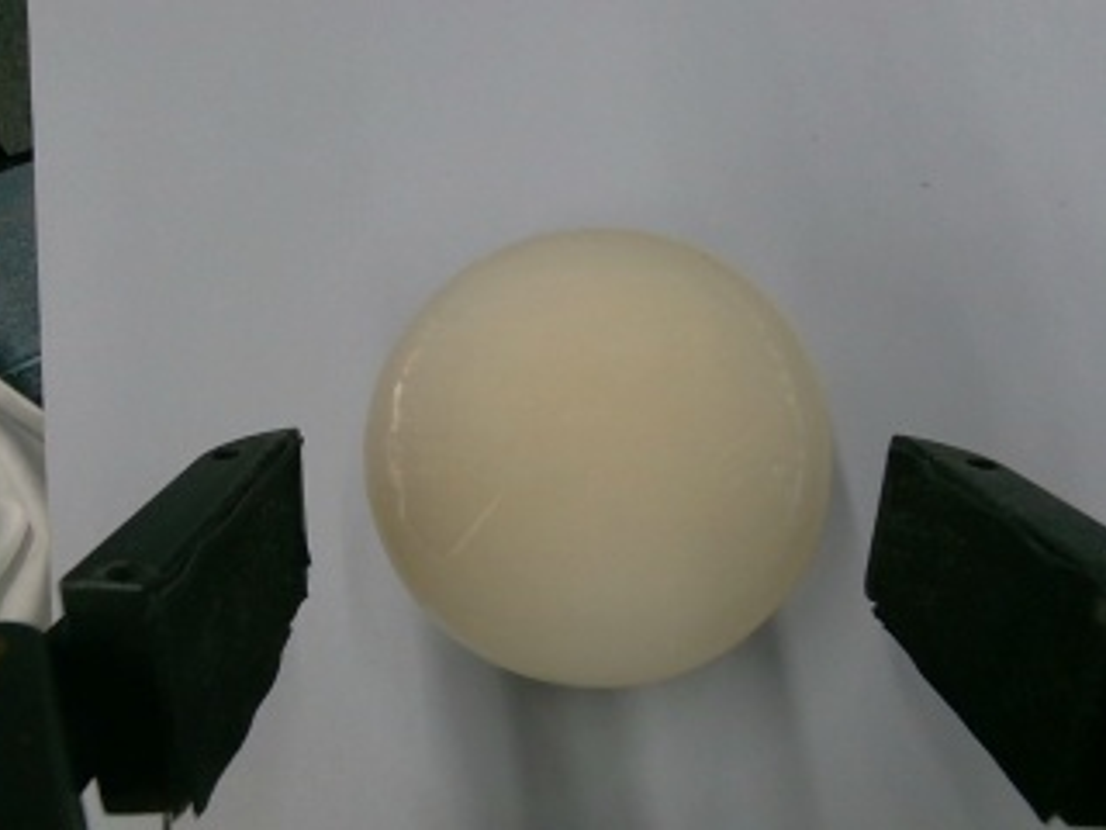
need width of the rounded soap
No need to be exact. 0.06 metres.
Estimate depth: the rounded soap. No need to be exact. 0.10 metres.
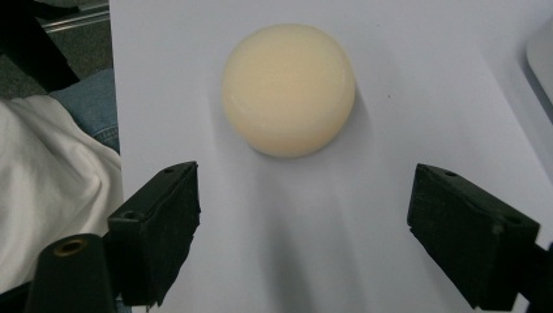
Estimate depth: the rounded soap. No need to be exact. 0.13 metres.
